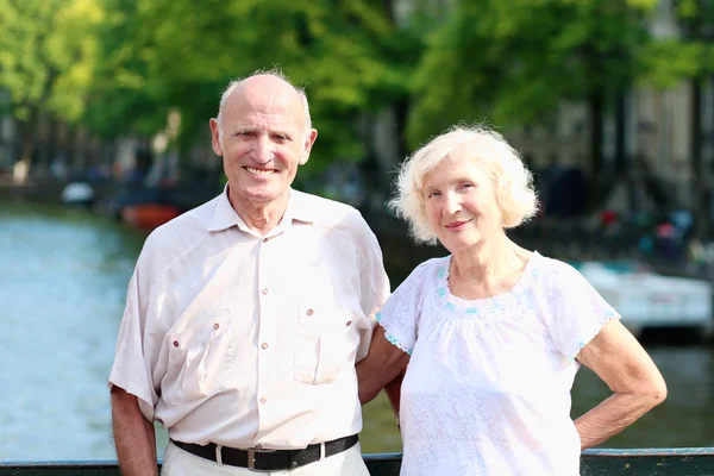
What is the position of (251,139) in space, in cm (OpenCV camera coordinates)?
(-27, -26, 362)

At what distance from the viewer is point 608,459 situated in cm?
399

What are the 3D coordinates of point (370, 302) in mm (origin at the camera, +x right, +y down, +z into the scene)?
(38, 182, 3902)

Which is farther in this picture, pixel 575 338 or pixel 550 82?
pixel 550 82

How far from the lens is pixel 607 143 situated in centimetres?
3559

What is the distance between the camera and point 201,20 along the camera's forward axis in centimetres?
3017

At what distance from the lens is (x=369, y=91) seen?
3019 cm

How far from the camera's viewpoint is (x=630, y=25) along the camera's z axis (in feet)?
77.4

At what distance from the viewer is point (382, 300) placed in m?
3.93

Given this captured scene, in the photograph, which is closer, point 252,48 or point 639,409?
point 639,409

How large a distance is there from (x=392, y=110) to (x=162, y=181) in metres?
21.0

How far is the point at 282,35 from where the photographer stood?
29922 millimetres

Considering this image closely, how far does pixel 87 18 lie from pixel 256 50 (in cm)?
3687

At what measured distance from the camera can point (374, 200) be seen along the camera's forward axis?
36312 millimetres

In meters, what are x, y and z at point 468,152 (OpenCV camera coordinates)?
(0.28, -0.22, 3.55)

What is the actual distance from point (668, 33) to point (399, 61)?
20.3 feet

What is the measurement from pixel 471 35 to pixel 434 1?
35.1ft

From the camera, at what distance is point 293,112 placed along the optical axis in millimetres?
3637

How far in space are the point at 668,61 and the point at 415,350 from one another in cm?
2109

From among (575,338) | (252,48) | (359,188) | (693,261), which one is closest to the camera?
(575,338)

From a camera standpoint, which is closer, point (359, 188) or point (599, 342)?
point (599, 342)

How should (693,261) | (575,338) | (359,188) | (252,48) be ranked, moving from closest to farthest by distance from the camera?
(575,338) → (693,261) → (252,48) → (359,188)

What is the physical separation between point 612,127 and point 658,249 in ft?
35.9
